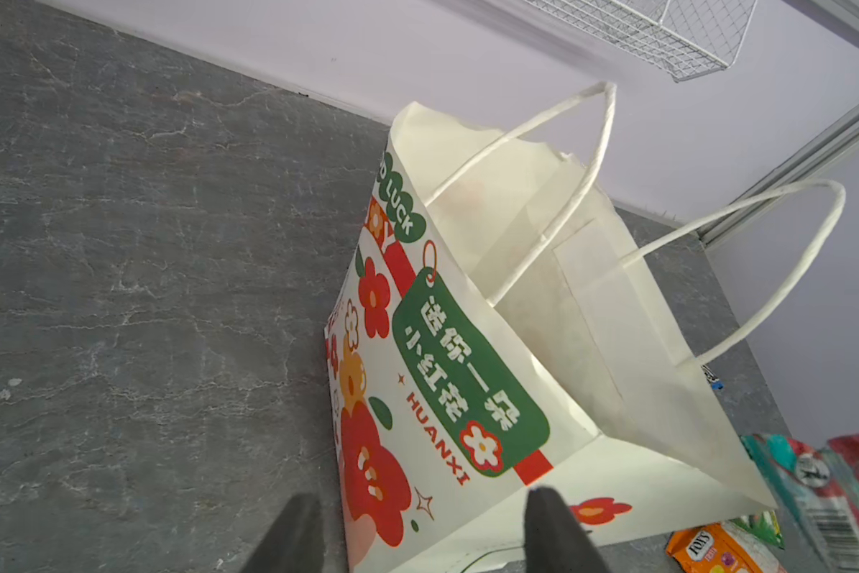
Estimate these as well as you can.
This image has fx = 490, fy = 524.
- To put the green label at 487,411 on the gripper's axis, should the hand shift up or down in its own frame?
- down
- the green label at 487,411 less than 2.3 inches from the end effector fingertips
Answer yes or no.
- no
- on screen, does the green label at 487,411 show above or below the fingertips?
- above
